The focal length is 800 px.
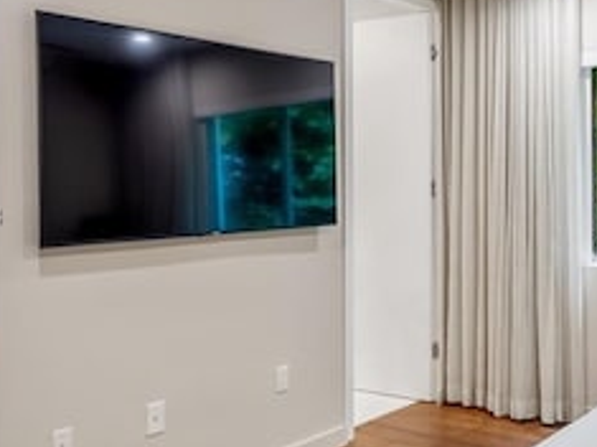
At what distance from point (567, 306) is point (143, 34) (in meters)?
2.49

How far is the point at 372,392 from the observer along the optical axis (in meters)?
5.07

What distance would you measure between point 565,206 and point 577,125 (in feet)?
1.46

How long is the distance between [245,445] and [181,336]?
2.02 feet

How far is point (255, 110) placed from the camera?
141 inches

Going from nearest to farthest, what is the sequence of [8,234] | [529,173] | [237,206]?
[8,234] → [237,206] → [529,173]

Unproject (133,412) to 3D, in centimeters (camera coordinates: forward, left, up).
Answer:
(328, 59, -72)

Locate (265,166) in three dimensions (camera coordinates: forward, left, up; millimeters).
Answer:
(3633, 121, 251)

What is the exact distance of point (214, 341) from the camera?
139 inches

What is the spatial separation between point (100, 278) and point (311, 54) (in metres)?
1.42

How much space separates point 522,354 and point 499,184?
96 cm

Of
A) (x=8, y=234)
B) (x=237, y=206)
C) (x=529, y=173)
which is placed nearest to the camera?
(x=8, y=234)

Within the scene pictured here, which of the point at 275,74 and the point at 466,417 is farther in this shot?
the point at 466,417

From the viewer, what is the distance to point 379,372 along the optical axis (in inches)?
199

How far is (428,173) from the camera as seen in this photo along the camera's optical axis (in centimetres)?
471

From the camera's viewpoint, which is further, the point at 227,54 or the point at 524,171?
the point at 524,171

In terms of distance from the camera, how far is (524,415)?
4258 millimetres

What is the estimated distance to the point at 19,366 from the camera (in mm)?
2978

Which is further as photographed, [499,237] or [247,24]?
[499,237]

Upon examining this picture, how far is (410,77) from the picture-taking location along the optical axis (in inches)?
188

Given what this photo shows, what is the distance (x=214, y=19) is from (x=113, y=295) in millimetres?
1199

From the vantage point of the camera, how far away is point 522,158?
4241mm

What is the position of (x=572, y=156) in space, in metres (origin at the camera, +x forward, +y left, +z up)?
(4.06, -1.46, 0.36)
